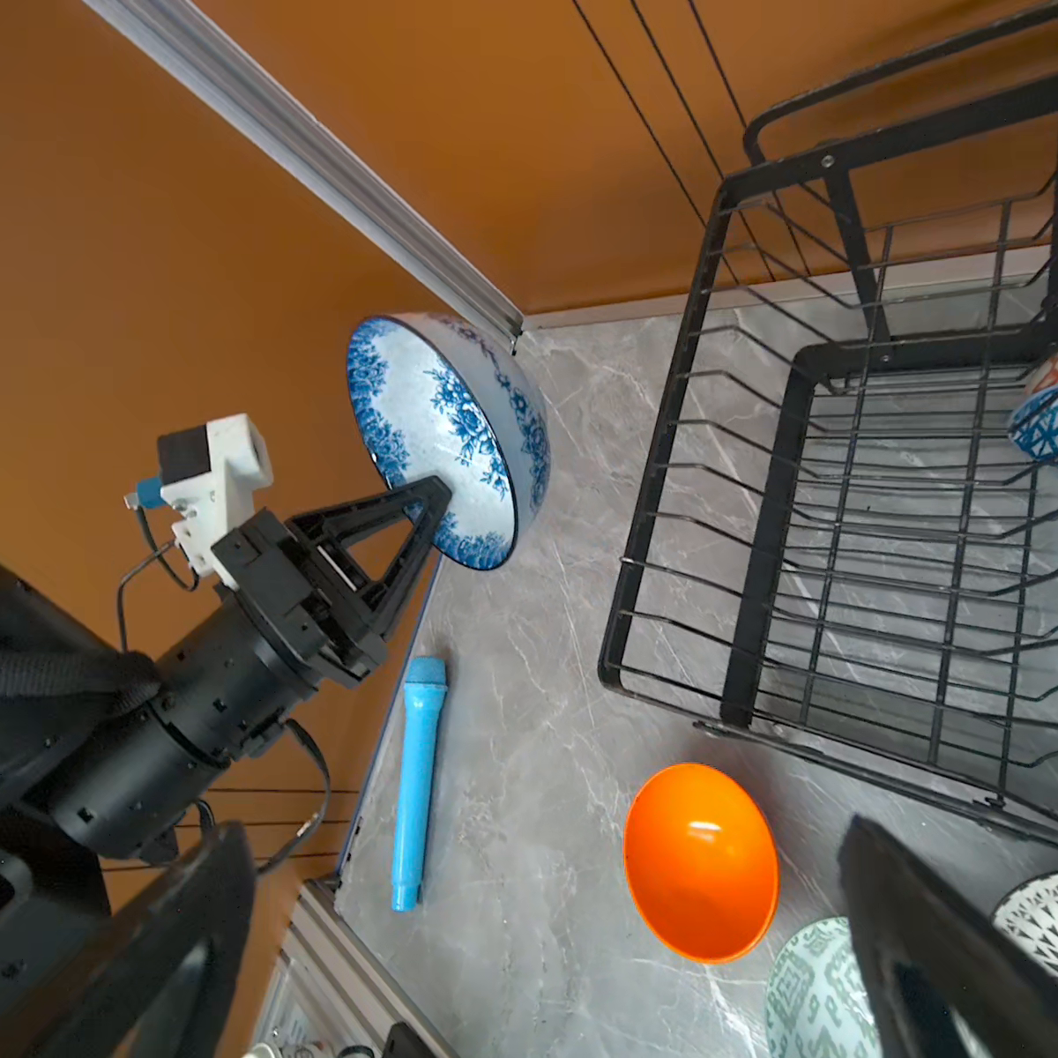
Looking at this photo, what's the depth of the blue-patterned bowl at [450, 409]? Give it in inches. Answer: About 11.9 inches
Does the blue-patterned bowl at [450, 409] measure less than 2 inches from side to side? Write 1 for yes and 0 for no. Answer: 0
Estimate the distance from the camera to the pale green patterned bowl at [820, 1023]. Give it in inches. Answer: About 14.5 inches
